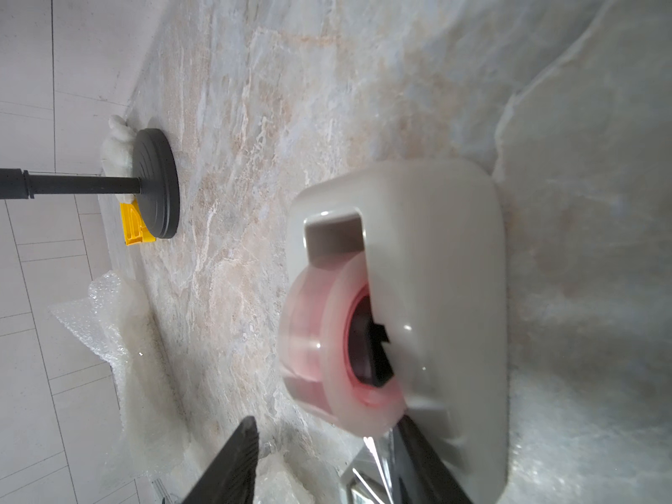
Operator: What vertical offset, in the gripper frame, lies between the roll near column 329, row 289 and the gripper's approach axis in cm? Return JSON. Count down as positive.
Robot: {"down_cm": -4.8}
